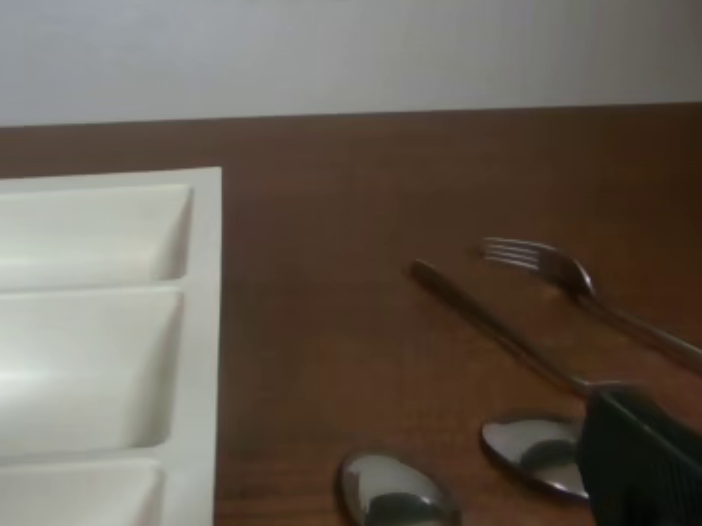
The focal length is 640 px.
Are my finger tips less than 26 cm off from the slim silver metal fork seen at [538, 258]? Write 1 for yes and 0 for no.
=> 0
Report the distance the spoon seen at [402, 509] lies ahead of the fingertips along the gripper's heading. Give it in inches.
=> Roughly 4.4 in
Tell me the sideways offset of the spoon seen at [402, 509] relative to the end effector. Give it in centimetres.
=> Right 5.5 cm
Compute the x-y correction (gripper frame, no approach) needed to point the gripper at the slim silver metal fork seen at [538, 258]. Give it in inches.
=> Right 6.7 in; down 5.5 in
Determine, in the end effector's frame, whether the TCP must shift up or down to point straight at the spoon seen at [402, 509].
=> Down
